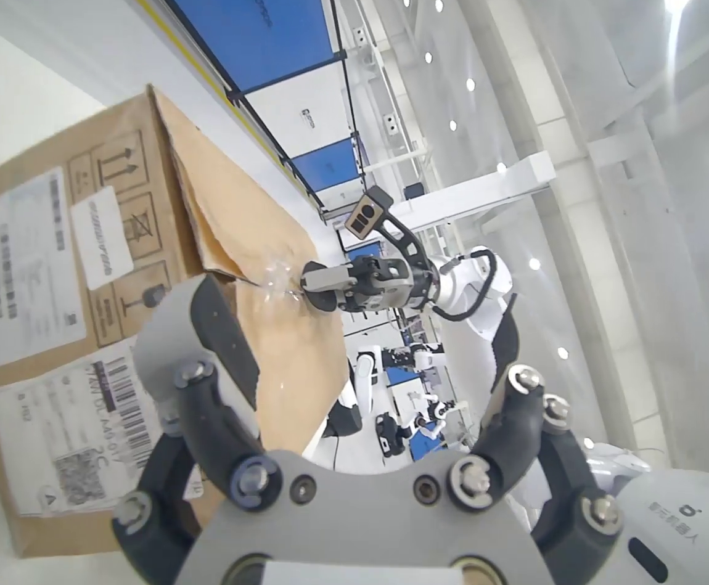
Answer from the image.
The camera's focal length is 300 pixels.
Query: what depth is point (240, 44) at
Options: 1.11 meters | 0.30 meters | 2.13 meters | 0.57 meters
Result: 2.13 meters
Query: Where along the depth axis is point (601, 409), counting from the camera?
Options: 3.83 meters | 2.32 meters | 10.45 meters | 6.33 meters
Result: 6.33 meters
Query: Along the viewing direction, how far away is point (113, 476)?
Options: 0.09 meters | 0.15 meters
Result: 0.15 meters
